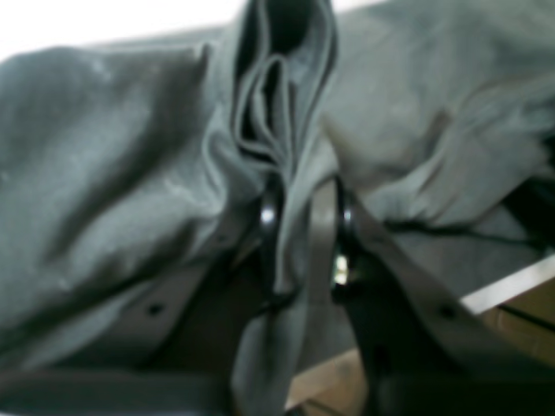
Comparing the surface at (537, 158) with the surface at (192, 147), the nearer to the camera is the surface at (192, 147).
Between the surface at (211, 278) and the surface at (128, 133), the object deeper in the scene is the surface at (128, 133).
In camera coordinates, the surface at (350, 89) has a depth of 0.161 meters.
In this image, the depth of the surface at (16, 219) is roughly 0.121 meters.
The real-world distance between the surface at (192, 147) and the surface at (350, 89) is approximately 0.086 meters.
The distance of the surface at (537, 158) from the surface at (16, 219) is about 0.257 meters.
